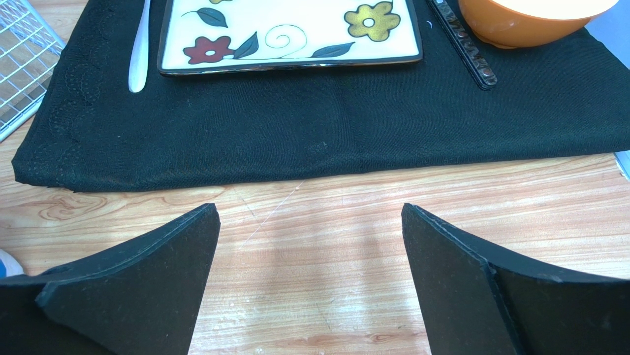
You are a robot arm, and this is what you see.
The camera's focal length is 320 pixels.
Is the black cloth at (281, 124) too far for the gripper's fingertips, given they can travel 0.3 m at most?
no
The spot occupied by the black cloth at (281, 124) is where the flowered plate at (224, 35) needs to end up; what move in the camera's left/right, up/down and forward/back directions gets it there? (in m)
right 0.053, then down 0.084, then back 0.037
